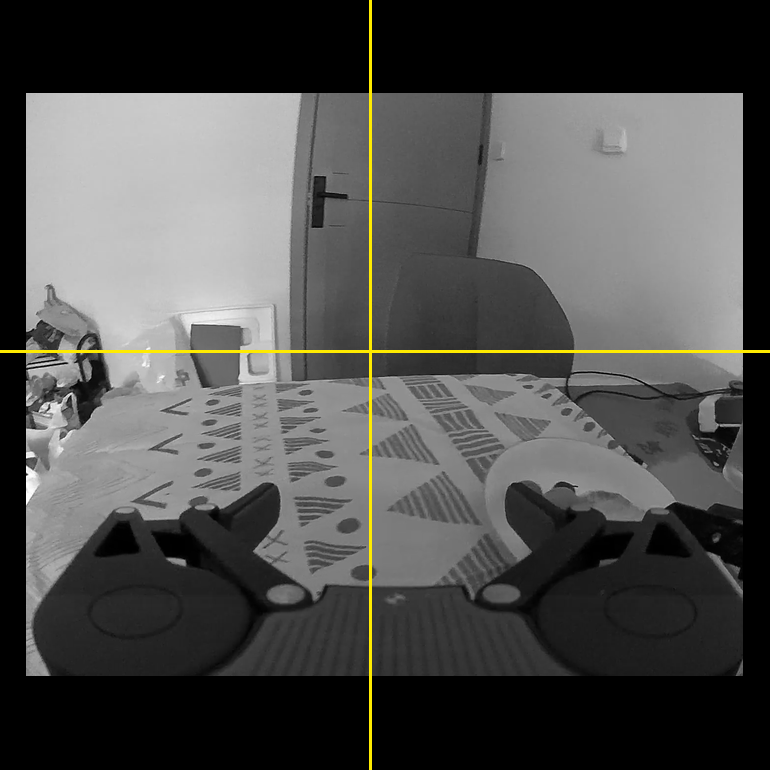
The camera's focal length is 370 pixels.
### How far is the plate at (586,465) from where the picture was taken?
0.333m

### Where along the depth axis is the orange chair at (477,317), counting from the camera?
0.824m

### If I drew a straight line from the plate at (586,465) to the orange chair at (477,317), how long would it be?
0.546m

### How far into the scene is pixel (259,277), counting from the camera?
1.518m

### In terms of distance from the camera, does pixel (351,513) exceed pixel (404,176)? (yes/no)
no

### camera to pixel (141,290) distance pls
1.380m

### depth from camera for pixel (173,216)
1.289m

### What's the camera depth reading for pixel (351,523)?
0.286m

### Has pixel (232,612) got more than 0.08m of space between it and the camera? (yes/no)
no

